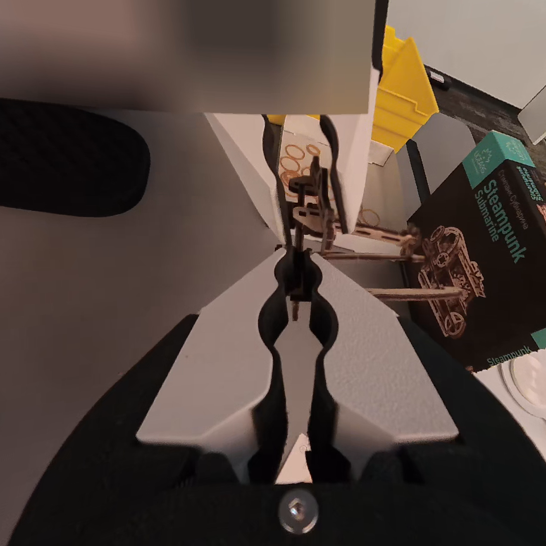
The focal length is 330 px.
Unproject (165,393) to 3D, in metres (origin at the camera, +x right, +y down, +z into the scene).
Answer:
(-0.023, 0.026, 0.075)

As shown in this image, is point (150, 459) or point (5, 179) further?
point (5, 179)

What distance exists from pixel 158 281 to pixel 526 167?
348 millimetres

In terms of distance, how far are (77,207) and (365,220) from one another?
32.0cm

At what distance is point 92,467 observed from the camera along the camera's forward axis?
0.062m

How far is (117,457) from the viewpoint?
0.063 m

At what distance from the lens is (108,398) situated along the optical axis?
75 millimetres

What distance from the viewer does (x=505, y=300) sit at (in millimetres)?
256

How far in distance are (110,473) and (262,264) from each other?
2.91 inches

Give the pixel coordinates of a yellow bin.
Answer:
(401, 96)

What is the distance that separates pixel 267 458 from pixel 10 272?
25.3 centimetres

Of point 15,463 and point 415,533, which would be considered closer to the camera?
point 415,533

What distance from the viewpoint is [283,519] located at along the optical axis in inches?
1.96

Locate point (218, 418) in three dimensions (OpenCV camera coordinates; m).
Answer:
(-0.011, 0.030, 0.068)

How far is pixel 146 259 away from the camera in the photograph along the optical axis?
1.064 ft

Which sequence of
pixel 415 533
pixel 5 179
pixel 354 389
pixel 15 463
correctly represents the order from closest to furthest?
pixel 415 533 → pixel 354 389 → pixel 15 463 → pixel 5 179

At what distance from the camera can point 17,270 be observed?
28.9 centimetres

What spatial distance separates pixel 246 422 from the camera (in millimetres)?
68
